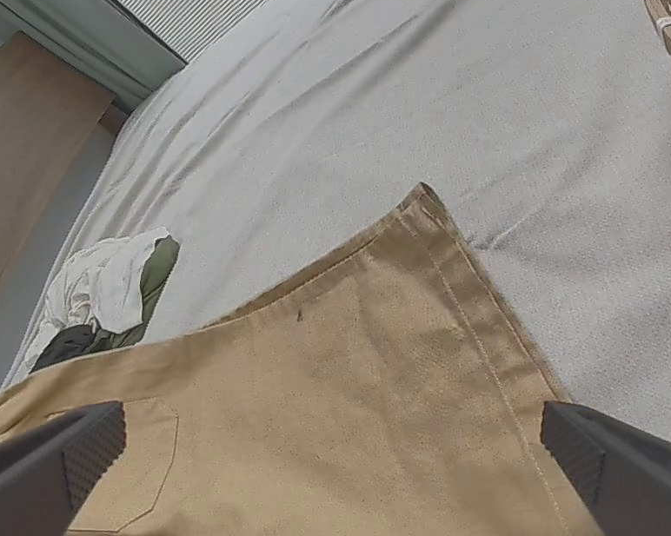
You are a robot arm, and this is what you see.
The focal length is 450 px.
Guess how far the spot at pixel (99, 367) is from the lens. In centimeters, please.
The camera is 38.1 cm from the spot at pixel (99, 367).
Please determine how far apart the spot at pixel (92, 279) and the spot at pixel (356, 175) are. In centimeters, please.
The distance is about 43.8 cm.
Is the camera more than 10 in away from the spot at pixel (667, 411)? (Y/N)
N.
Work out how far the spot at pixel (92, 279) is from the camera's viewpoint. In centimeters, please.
The depth is 60.3 cm.
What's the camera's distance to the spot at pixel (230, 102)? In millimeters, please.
I'd estimate 718 mm.
